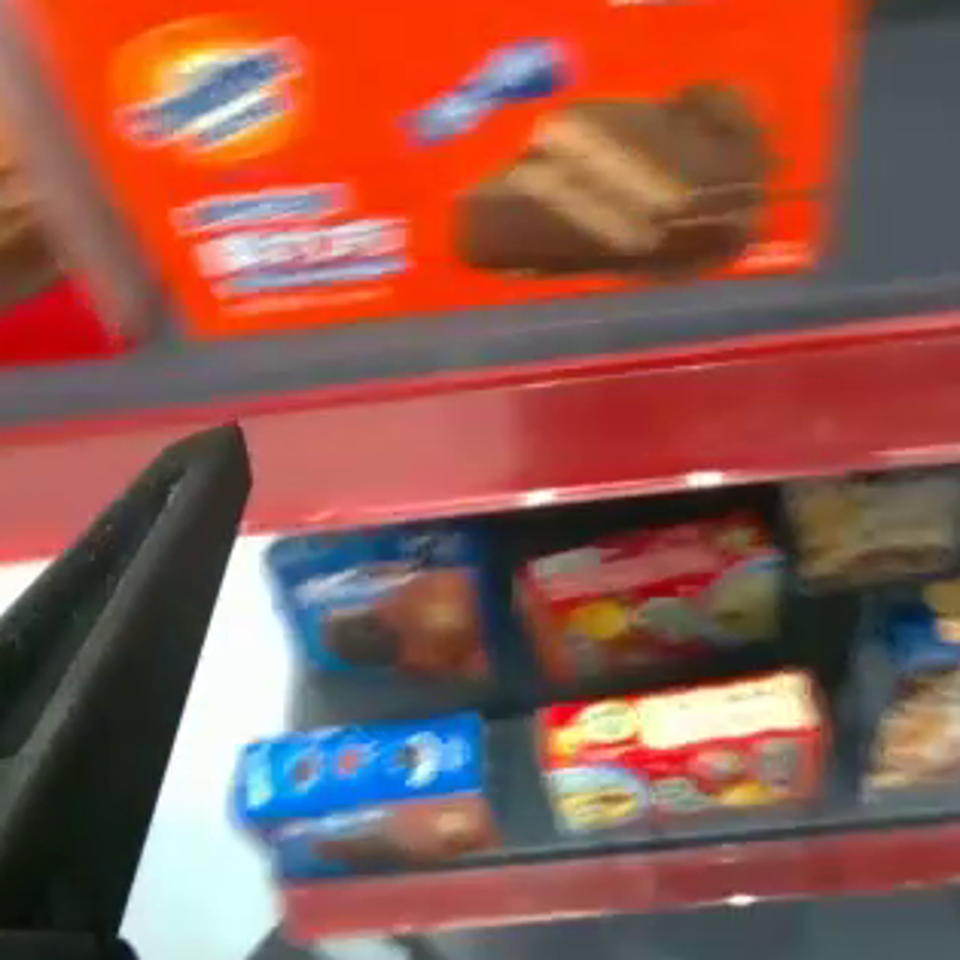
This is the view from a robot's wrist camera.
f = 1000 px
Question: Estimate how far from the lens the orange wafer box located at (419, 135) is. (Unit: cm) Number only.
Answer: 25.4

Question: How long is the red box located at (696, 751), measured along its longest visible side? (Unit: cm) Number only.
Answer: 16.1

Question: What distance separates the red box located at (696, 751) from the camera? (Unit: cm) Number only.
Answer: 56.9

